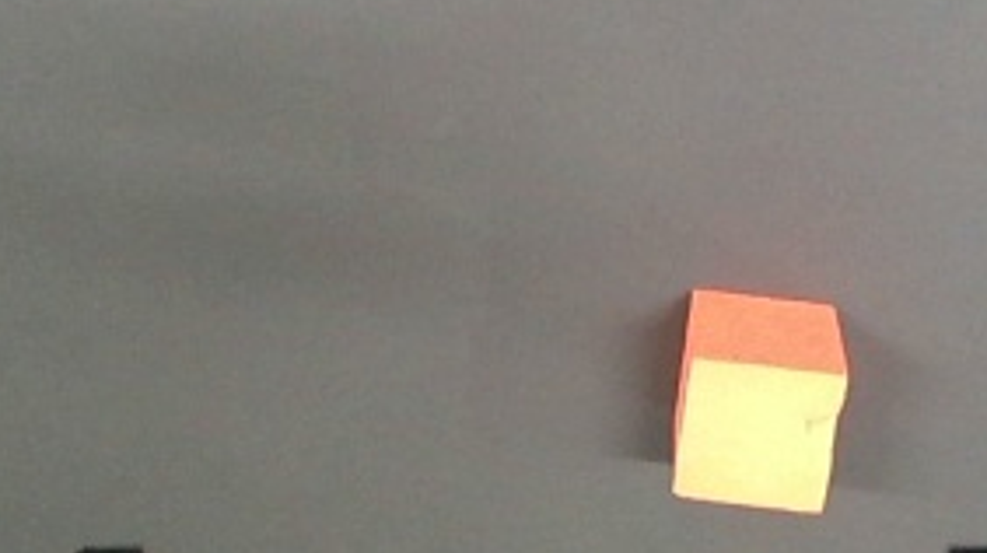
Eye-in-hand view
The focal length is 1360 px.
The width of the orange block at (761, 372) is 62 mm.
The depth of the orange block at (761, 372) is 519 mm.
